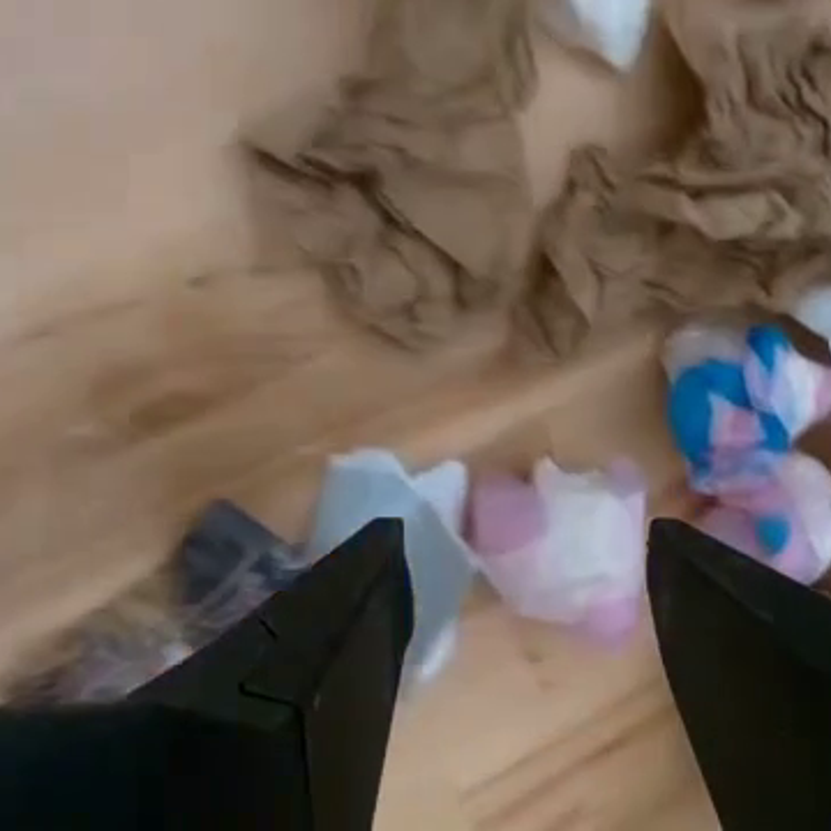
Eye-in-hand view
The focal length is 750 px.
how far in front of the tool tip is the pink-and-white scrap at (564, 543), along the approach
[centimetres]
9.1 cm.
How much do the fingers need to go left or right to get in line with the pink-and-white scrap at (564, 543)? [centimetres]
1.7 cm right.
